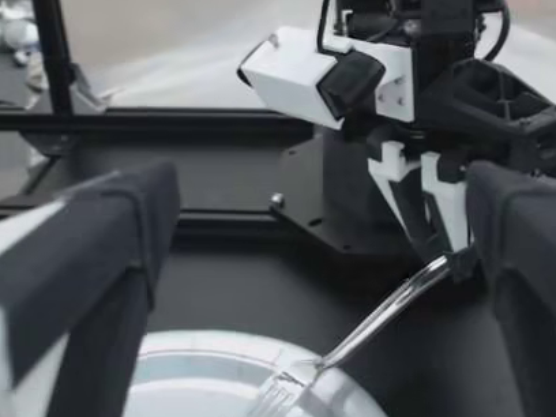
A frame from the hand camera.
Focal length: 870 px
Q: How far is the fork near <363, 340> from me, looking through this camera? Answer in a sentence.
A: It's about 52.3cm away.
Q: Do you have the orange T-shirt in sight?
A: no
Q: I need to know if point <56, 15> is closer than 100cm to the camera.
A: yes
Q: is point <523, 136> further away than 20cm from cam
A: yes
